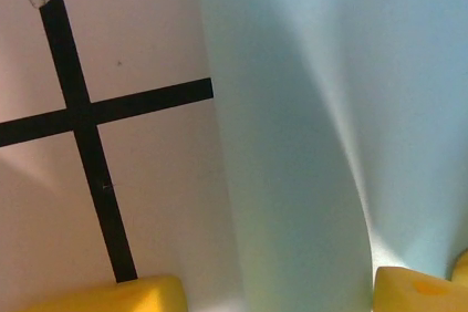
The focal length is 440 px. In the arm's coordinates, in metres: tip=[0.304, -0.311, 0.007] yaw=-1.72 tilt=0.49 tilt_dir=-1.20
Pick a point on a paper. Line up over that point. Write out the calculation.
Paper: pixel (355, 26)
Going straight down, the gripper lands at: (262, 276)
Gap right in the image ~ 0.021 m
Gap up in the image ~ 0.055 m
Image right, in the arm's axes = (cos(yaw), sin(yaw)) = (cos(-1.72), sin(-1.72)) = (-0.149, -0.989)
Image up, in the arm's axes = (-sin(yaw), cos(yaw)) = (0.989, -0.149)
Move = gap right * image right + gap up * image up = 0.021 * (-0.149, -0.989) + 0.055 * (0.989, -0.149) = (0.051, -0.029) m
Target = tip + move = (0.304, -0.311) + (0.051, -0.029) = (0.355, -0.340) m
Distance to move = sqrt(0.051**2 + (-0.029)**2) = 0.059 m
Lined up before moving (within 0.02 m)? 0.059 >= 0.02, so no
